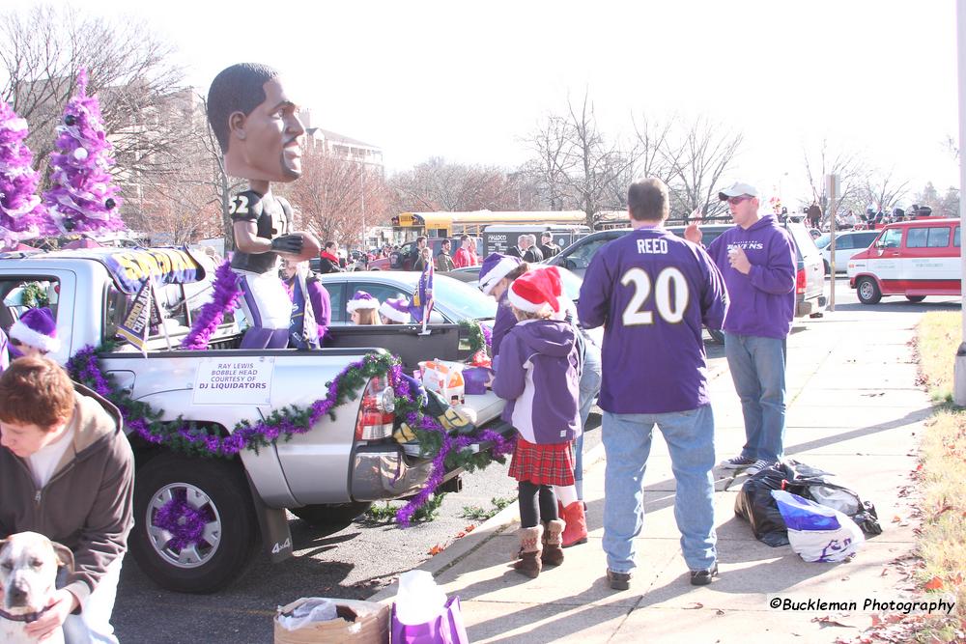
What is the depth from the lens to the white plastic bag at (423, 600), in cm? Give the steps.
Opposite edges: (420, 569), (420, 624)
Real size parallel to the image plane ≈ 21.2 cm
Size in pixels = 624 - 569 = 55 px
Focal length ≈ 920 px
Distance = focal length × real size / size in pixels = 920 × 21.2 / 55 = 354.6 cm
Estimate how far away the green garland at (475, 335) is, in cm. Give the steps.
Opposite edges: (473, 321), (473, 352)
Real size parallel to the image plane ≈ 22.5 cm
Size in pixels = 352 - 321 = 31 px
Distance = focal length × real size / size in pixels = 920 × 22.5 / 31 = 667.7 cm
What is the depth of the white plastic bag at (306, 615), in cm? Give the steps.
Opposite edges: (276, 620), (336, 604)
Real size parallel to the image plane ≈ 24.9 cm
Size in pixels = √((336 - 276)² + (620 - 604)²) = 62 px
Distance = focal length × real size / size in pixels = 920 × 24.9 / 62 = 369.5 cm
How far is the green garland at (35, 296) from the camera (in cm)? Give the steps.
Opposite edges: (21, 302), (53, 303)
Real size parallel to the image plane ≈ 22.1 cm
Size in pixels = √((53 - 21)² + (303 - 302)²) = 32 px
Distance = focal length × real size / size in pixels = 920 × 22.1 / 32 = 635.4 cm
